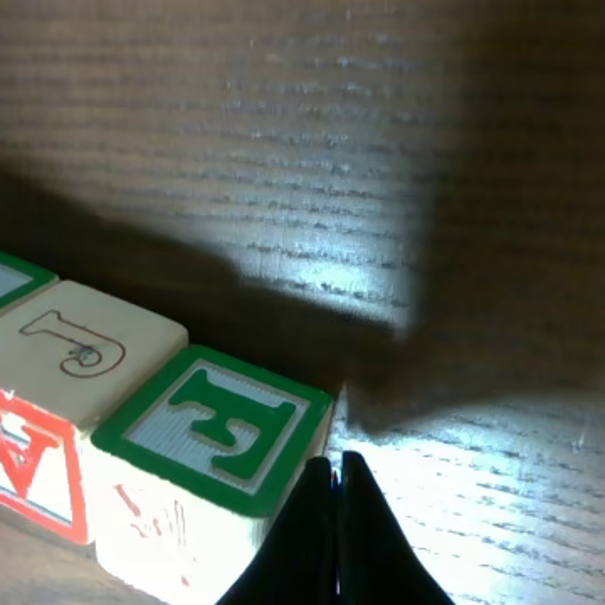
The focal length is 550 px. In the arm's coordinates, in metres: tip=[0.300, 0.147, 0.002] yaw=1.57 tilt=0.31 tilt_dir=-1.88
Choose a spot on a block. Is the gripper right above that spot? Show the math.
Block: pixel (37, 375)
Going straight down, the gripper lands at: (343, 454)
Offset right in the picture ~ -0.046 m
Offset up in the picture ~ 0.022 m
Picture right, in the arm's axes = (cos(yaw), sin(yaw)) = (cos(1.57), sin(1.57)) = (0.001, 1.000)
Picture up, in the arm's axes = (-sin(yaw), cos(yaw)) = (-1.000, 0.001)
Move = offset right * picture right + offset up * picture up = -0.046 * (0.001, 1.000) + 0.022 * (-1.000, 0.001) = (-0.022, -0.046) m
New position = tip + move = (0.300, 0.147) + (-0.022, -0.046) = (0.278, 0.101) m
Distance to move = sqrt((-0.022)**2 + (-0.046)**2) = 0.051 m
Lined up (within 0.02 m)? 0.051 >= 0.02, so no
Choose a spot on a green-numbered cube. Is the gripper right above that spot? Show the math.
Green-numbered cube: pixel (205, 442)
Going straight down, the gripper lands at: (343, 454)
Offset right in the picture ~ -0.017 m
Offset up in the picture ~ 0.014 m
Picture right, in the arm's axes = (cos(yaw), sin(yaw)) = (cos(1.57), sin(1.57)) = (0.001, 1.000)
Picture up, in the arm's axes = (-sin(yaw), cos(yaw)) = (-1.000, 0.001)
Move = offset right * picture right + offset up * picture up = -0.017 * (0.001, 1.000) + 0.014 * (-1.000, 0.001) = (-0.014, -0.017) m
New position = tip + move = (0.300, 0.147) + (-0.014, -0.017) = (0.286, 0.130) m
Distance to move = sqrt((-0.014)**2 + (-0.017)**2) = 0.022 m
Lined up (within 0.02 m)? 0.022 >= 0.02, so no
